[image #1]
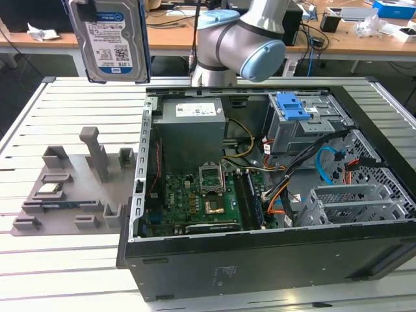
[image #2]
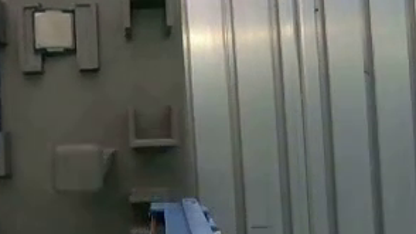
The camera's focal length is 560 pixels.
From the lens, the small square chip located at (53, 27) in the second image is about 468 millimeters away.
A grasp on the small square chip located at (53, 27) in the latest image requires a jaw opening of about 34 millimeters.
